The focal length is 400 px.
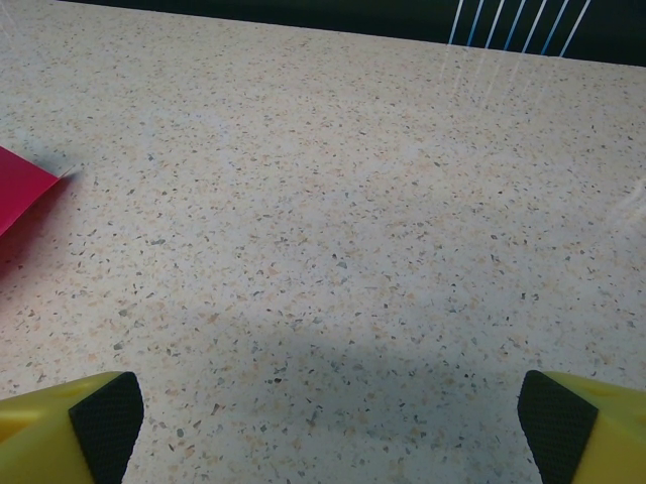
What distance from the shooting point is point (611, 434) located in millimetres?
64

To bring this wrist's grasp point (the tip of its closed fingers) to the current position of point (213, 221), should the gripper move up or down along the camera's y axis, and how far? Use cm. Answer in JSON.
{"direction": "up", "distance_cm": 4.9}

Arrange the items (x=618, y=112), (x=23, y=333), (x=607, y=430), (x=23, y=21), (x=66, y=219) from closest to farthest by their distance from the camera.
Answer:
(x=607, y=430) → (x=23, y=333) → (x=66, y=219) → (x=618, y=112) → (x=23, y=21)

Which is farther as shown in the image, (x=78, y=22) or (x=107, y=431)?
(x=78, y=22)

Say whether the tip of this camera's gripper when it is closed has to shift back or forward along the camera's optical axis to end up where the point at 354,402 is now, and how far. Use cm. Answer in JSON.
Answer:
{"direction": "forward", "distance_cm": 7.4}

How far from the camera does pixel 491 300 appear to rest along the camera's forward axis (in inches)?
7.91

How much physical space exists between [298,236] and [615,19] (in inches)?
15.27

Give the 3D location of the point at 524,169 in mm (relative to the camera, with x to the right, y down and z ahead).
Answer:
(136, -52, 268)

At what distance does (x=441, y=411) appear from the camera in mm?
166

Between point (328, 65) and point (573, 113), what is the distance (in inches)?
8.13

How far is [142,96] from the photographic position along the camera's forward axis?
1.002 feet

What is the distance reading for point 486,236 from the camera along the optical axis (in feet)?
0.750

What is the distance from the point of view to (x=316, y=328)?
188 millimetres

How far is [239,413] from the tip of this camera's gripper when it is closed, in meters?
0.085

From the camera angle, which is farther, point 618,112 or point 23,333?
point 618,112

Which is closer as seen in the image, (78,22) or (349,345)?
(349,345)

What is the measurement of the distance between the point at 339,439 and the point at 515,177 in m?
0.201

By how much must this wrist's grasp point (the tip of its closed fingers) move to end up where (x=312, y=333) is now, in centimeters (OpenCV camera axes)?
(-0.7, 0.6, 9.3)

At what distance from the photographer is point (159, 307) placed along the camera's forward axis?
191 millimetres

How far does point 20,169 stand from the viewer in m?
0.224

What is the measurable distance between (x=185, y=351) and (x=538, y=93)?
1.115ft

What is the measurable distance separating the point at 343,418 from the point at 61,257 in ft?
0.550

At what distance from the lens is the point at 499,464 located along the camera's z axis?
6.06 inches

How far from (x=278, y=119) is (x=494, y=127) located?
163 mm

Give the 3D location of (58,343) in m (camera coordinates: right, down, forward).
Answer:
(-0.121, 0.044, 0.178)

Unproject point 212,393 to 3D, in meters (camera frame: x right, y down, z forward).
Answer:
(-0.047, 0.063, 0.167)

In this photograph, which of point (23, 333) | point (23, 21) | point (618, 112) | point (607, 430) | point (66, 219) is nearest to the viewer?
point (607, 430)
